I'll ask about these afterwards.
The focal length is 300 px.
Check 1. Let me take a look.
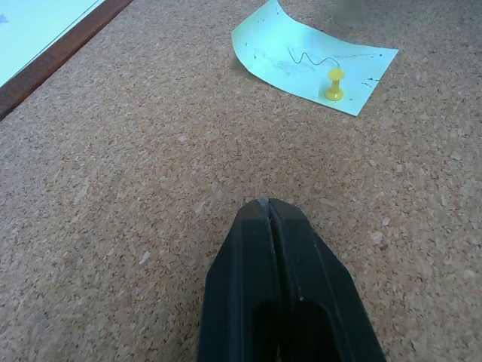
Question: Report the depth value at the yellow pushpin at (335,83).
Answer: 12.9 centimetres

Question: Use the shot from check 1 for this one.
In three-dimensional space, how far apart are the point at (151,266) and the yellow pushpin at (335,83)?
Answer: 10.5 centimetres

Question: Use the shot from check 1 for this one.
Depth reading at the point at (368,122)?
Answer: 12.5 centimetres

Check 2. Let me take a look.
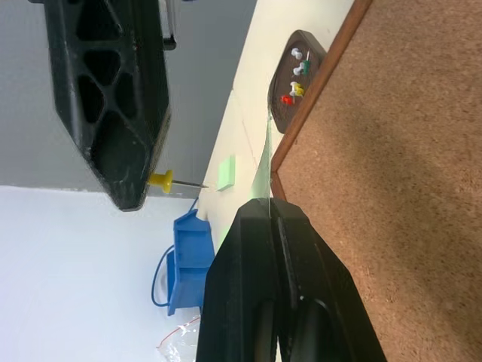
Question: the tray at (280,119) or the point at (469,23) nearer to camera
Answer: the point at (469,23)

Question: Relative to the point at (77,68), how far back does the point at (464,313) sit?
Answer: 5.8 centimetres

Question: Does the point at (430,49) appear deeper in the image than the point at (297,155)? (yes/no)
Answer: no

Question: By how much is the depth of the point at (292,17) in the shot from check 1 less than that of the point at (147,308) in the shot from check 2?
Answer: 52.2 centimetres

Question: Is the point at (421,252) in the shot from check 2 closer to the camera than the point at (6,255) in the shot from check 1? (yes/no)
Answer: no

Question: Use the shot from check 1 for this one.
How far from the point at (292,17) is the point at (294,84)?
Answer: 6.2 centimetres

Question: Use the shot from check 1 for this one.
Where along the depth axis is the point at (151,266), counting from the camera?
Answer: 9.9 centimetres

